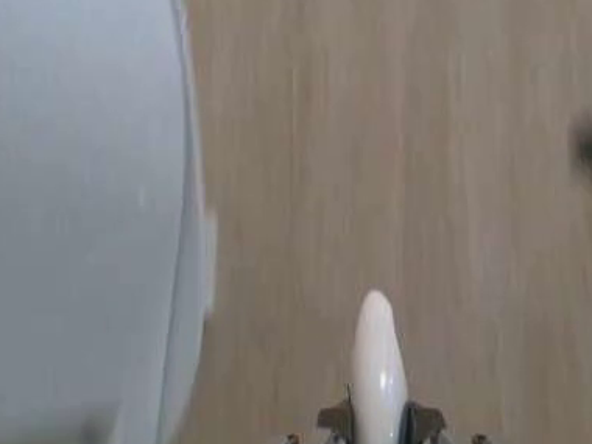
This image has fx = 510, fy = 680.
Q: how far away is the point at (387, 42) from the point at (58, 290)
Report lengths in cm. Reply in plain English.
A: About 40.1 centimeters, straight-line.
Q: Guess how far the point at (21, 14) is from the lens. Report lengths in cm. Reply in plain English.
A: I'd say 18.4 centimeters.
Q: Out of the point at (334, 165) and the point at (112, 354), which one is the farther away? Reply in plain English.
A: The farther one is the point at (334, 165).
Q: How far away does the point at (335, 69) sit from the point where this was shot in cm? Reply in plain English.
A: Approximately 54.0 centimeters.
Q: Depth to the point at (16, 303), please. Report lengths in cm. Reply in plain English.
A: Estimated at 17.5 centimeters.
